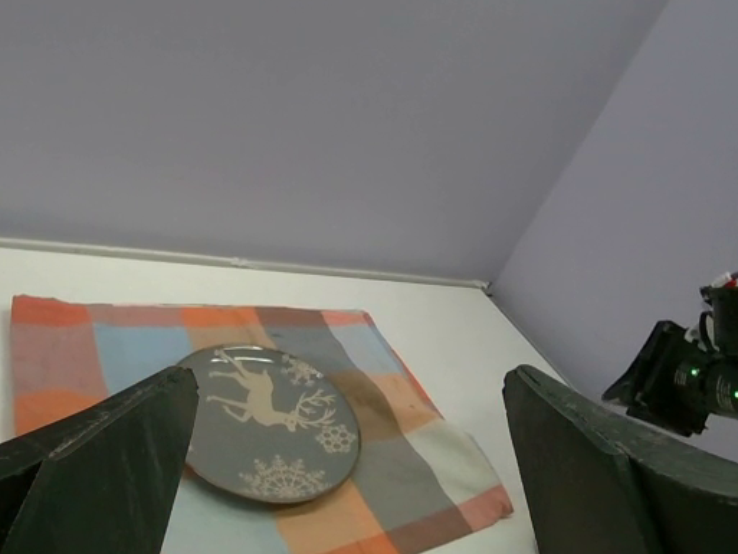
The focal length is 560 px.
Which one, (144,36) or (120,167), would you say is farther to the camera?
(120,167)

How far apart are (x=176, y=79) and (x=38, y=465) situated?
2.191 feet

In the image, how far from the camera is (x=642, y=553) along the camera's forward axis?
73mm

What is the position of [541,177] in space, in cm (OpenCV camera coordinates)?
(31.7, -18.1, 104.1)

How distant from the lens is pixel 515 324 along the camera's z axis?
1.110 meters

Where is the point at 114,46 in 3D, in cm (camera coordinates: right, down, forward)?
(-27.6, -24.9, 62.3)

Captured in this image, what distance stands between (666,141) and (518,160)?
23.2cm

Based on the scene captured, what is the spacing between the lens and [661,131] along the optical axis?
90.5 centimetres

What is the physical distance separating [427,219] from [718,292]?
545 millimetres

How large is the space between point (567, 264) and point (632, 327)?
0.169 m

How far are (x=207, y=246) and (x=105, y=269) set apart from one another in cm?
15.8

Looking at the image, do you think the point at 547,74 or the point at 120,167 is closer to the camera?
the point at 120,167

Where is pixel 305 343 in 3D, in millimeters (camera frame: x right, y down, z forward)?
(-83, 87, 733)

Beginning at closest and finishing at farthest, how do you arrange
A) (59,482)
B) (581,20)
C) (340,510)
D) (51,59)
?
(59,482)
(340,510)
(51,59)
(581,20)

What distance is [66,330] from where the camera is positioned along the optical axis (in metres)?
0.584

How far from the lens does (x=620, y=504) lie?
8.0 cm

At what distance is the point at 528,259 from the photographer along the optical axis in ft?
3.622

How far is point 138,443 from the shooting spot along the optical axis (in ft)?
0.369

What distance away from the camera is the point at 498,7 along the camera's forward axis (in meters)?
0.797

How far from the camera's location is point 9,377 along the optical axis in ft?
1.677

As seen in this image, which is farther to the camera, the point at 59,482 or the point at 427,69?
the point at 427,69

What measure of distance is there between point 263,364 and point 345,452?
144mm

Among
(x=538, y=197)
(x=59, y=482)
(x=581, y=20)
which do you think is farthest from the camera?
(x=538, y=197)
